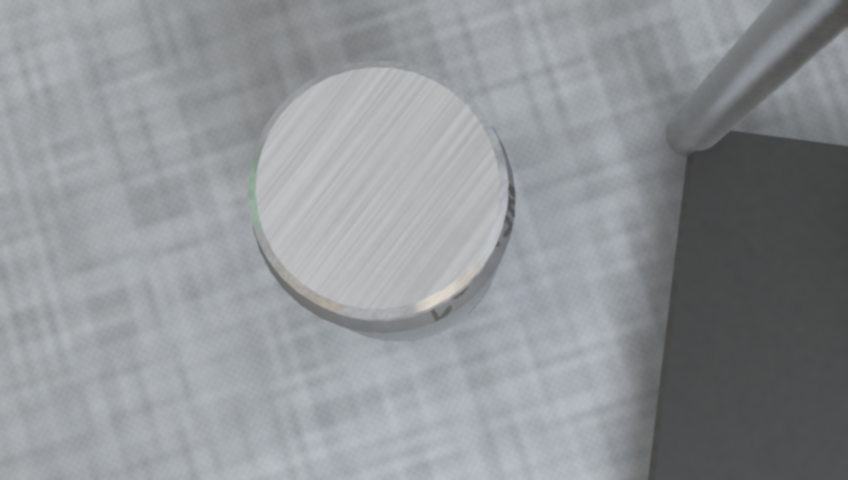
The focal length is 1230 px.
Q1. Which is at less depth: point <642, 25> or the jar at pixel <382, 200>?
A) point <642, 25> B) the jar at pixel <382, 200>
A1. B

Q2. I need to know which of point <800, 239> and point <336, 275> is farther from the camera.
A) point <800, 239> B) point <336, 275>
A2. A

Q3. Can you estimate how far the jar at pixel <382, 200> is from point <800, 239>?
A) 15.0 centimeters B) 21.8 centimeters C) 10.3 centimeters
A3. A

Q4. Determine whether point <468, 327> is positioned farther from the camera than point <396, 266>.
A) Yes B) No
A4. A

Q5. What's the range from the camera to point <507, 355>?
A) 19.7 centimeters B) 66.9 centimeters C) 123.1 centimeters D) 36.3 centimeters
A5. D

Q6. What's the distance to point <417, 345> from the camera position?
A) 54.7 centimeters B) 36.4 centimeters C) 82.2 centimeters D) 123.5 centimeters
A6. B

